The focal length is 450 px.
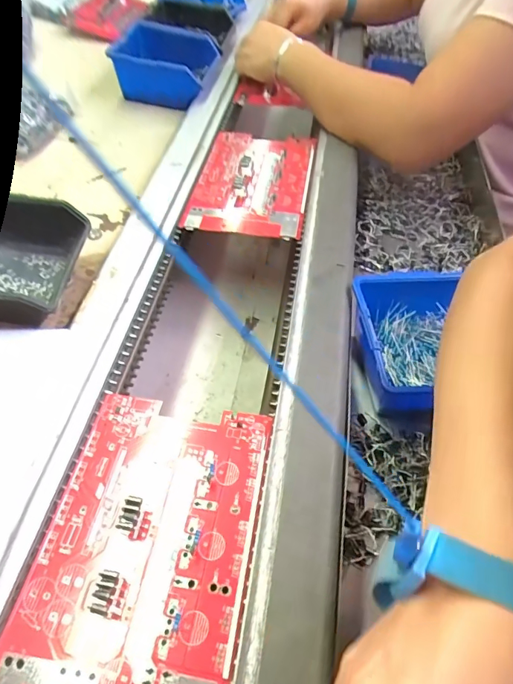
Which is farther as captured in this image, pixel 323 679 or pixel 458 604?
pixel 323 679

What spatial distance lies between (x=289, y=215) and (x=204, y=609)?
374mm

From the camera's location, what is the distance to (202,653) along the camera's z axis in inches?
9.59

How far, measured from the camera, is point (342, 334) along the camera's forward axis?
0.38 meters

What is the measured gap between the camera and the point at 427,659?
166mm

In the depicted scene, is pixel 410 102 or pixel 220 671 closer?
pixel 220 671

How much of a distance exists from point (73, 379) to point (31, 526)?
4.10 inches

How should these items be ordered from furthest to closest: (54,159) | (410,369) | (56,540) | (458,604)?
1. (54,159)
2. (410,369)
3. (56,540)
4. (458,604)

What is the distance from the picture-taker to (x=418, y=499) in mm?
330

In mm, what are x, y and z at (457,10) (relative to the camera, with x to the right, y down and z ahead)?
(244, -402, 542)

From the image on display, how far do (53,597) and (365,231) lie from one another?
0.47 m

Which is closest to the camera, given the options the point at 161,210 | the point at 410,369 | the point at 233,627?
the point at 233,627

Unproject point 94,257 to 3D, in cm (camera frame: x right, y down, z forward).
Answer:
(-16.2, -8.5, 44.9)

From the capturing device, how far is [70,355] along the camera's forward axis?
0.35 m

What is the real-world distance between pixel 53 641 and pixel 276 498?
146 millimetres

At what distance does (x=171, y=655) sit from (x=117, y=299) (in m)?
0.27

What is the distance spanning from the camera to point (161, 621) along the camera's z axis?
0.25 m

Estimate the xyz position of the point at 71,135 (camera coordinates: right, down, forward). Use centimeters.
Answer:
(-23.9, -26.7, 58.0)

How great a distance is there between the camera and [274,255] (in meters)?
0.57

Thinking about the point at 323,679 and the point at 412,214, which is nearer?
the point at 323,679

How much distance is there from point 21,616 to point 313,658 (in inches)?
6.47

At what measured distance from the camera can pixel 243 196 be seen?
1.683 feet

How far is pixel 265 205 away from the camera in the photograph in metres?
0.50
